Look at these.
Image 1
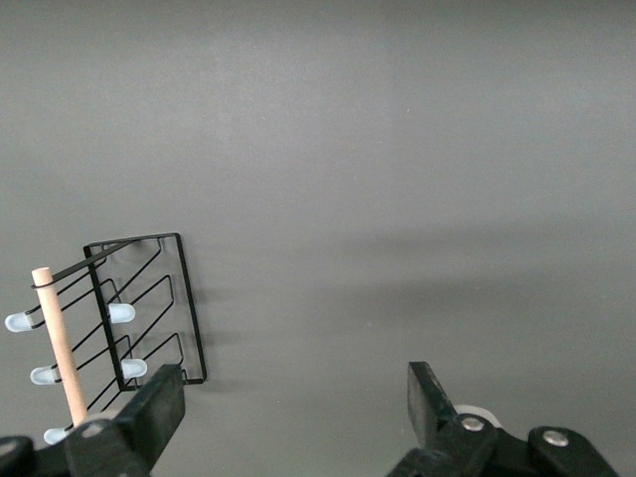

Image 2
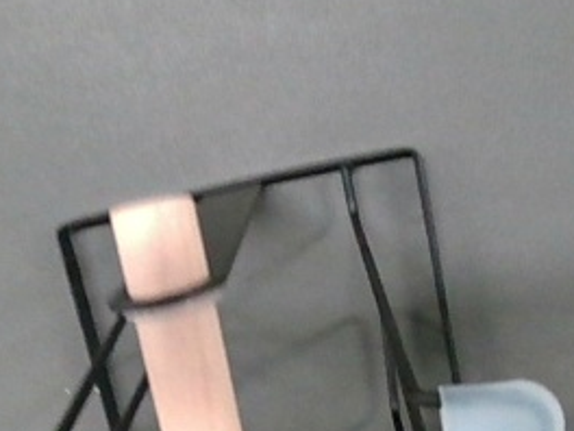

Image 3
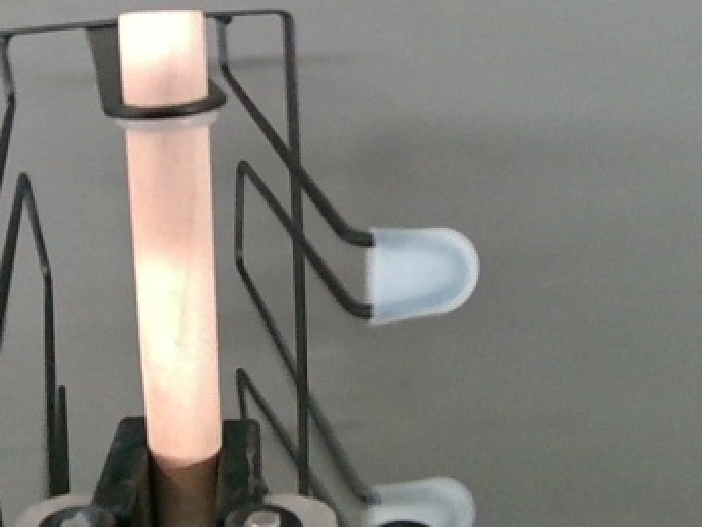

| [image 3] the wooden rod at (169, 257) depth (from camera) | 124 mm |
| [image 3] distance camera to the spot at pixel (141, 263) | 125 mm |
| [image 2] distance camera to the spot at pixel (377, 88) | 304 mm |
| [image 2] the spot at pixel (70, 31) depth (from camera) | 304 mm |
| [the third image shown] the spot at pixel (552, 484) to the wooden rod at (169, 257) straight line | 517 mm |
